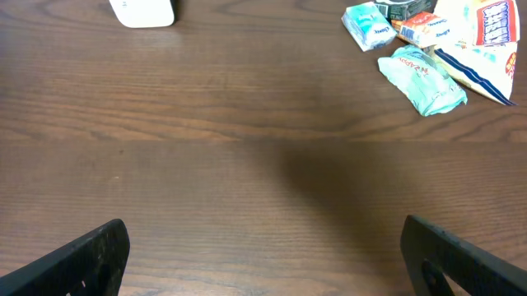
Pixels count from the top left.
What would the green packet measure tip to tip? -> 0.110m.
